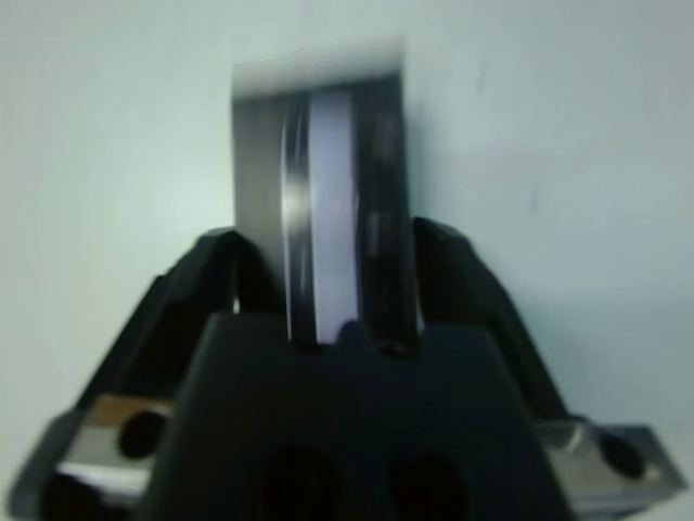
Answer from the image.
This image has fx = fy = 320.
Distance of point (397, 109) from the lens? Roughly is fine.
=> The depth is 9 cm.
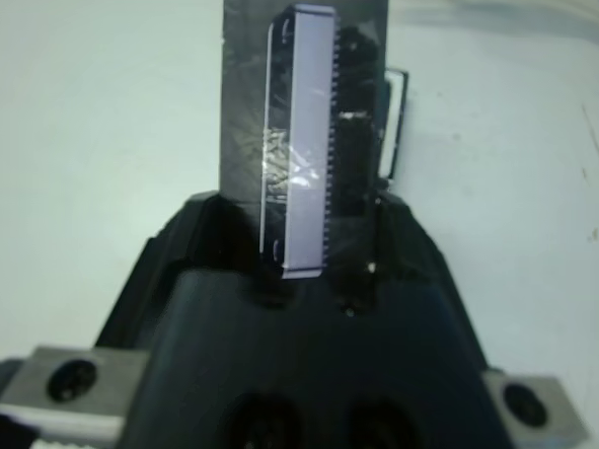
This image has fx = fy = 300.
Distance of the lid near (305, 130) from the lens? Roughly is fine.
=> The depth is 9 cm.
